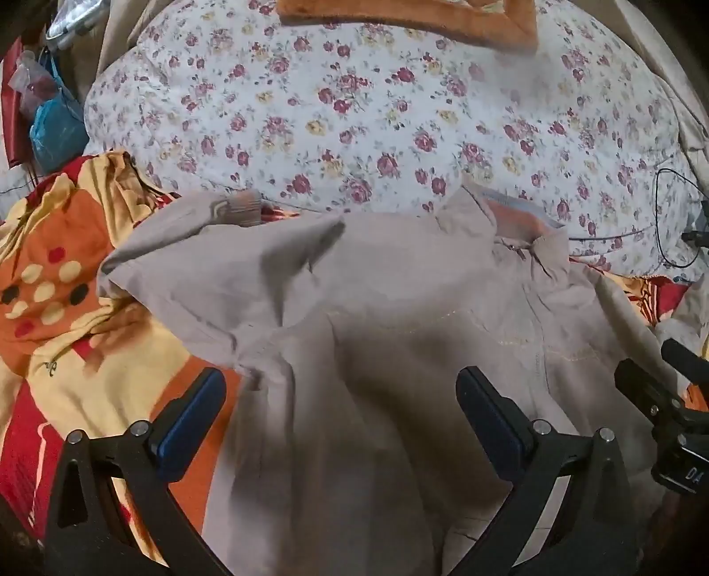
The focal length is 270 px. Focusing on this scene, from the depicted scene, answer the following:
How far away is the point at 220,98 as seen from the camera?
1.029 ft

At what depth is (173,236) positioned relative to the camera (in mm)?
220

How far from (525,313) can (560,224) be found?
0.162 metres

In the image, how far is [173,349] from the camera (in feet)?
0.569

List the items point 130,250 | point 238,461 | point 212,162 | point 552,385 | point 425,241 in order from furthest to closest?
point 212,162 > point 425,241 > point 130,250 > point 552,385 > point 238,461

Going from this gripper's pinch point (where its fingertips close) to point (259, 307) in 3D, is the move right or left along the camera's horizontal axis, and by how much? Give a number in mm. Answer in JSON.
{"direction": "left", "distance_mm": 52}

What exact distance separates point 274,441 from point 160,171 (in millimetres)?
437

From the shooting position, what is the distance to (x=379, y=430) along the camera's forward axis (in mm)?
116

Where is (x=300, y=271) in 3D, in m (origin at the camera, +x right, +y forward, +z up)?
(-0.034, 0.224, 0.015)

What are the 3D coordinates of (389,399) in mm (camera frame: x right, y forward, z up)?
(24, 127, -55)

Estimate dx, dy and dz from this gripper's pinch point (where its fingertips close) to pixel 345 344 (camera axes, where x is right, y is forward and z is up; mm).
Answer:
(2, 27, 3)

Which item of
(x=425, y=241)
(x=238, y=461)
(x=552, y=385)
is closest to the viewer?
(x=238, y=461)

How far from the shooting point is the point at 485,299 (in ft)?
0.694

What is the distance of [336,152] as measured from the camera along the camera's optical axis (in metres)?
0.305

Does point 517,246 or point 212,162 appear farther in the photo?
point 212,162

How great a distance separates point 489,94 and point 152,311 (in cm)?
45.2

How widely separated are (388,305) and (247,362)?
114 millimetres

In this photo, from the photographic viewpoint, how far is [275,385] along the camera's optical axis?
0.133 meters

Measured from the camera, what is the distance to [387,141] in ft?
0.963

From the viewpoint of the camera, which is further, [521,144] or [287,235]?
[521,144]

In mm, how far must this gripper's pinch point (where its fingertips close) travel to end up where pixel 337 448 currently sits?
43

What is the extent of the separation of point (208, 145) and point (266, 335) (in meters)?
0.322

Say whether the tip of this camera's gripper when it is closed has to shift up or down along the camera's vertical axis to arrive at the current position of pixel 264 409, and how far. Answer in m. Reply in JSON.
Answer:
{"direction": "down", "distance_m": 0.025}

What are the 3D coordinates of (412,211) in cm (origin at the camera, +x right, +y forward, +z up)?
(8.5, 31.5, 9.6)

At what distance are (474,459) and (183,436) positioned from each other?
12.3 centimetres

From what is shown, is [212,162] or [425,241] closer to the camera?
[425,241]

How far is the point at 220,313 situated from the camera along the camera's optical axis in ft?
0.493
